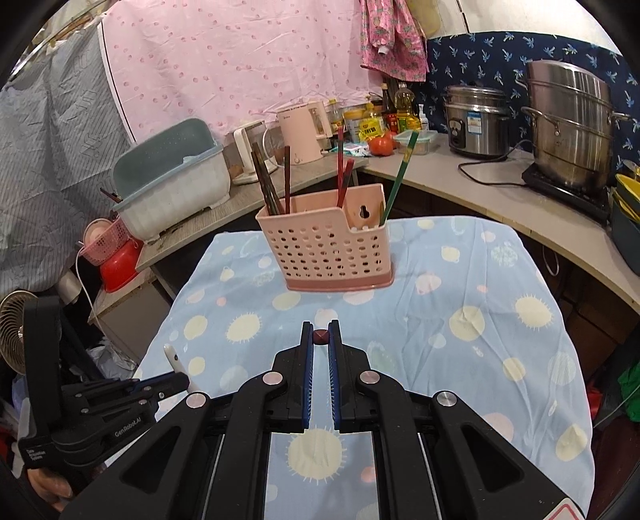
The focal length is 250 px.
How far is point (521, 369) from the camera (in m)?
0.20
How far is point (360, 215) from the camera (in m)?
0.38
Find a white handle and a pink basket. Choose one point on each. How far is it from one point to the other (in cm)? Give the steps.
White handle: at (241, 138), depth ≈ 73.6 cm
Pink basket: at (323, 248), depth ≈ 35.7 cm
Difference in the image plane ≈ 50.5 cm
Depth difference = 73.6 - 35.7 = 37.9 cm
Straight-line distance = √(difference in the image plane² + depth difference²) = √(50.5² + 37.9²) = 63.1 cm
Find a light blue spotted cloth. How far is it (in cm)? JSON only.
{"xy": [467, 318], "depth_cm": 28.5}
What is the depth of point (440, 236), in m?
0.42
